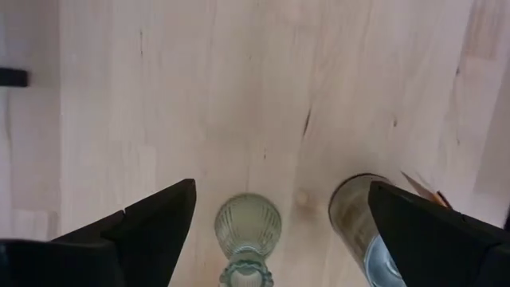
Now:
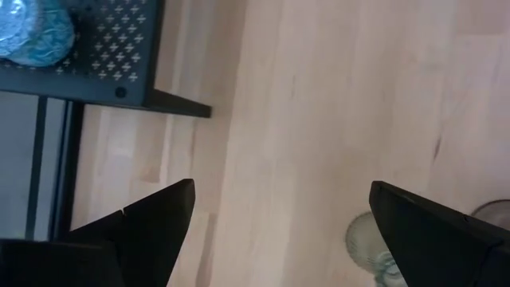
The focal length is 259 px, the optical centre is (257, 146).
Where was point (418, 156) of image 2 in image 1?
[289, 132]
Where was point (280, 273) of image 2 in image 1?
hidden
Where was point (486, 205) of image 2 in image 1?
[348, 180]
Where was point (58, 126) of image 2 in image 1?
out of view
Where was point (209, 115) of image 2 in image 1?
[26, 84]
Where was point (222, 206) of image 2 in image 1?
[64, 201]
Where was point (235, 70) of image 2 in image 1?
[56, 17]
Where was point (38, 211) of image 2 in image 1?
out of view
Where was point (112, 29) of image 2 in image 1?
out of view
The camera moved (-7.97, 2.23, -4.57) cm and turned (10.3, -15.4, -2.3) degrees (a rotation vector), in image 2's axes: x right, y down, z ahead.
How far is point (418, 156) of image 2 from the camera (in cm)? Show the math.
Same point in image 1: (289, 132)
Lens distortion: small
Without the rotation = (289, 132) rotated by (-10.3, 15.4, 2.3) degrees = (364, 183)
Shift in x = 364 − 418 = -54 px
Pixels from centre = 364 − 257 = 107 px
Depth = (focal length × move right − pixels from centre × move ahead) ÷ shift = (259 × (-7.97) − 107 × (-4.57)) ÷ (-54) = (-2064.23 − (-488.99)) ÷ (-54) = -1575.24 ÷ (-54) = 29.2 cm
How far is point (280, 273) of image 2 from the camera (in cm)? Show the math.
Same point in image 1: hidden, so can't triangulate
Estimated depth ≈ 31.5 cm
